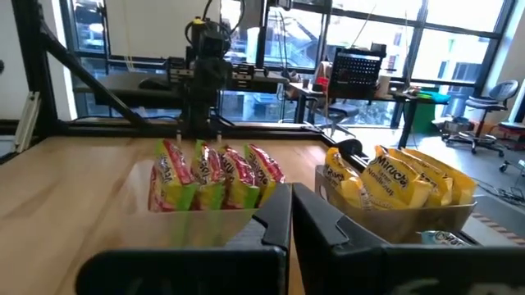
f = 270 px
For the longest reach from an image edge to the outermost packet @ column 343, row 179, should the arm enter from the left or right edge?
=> Left.
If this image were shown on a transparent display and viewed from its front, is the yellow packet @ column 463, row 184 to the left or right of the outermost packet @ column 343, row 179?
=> Right.
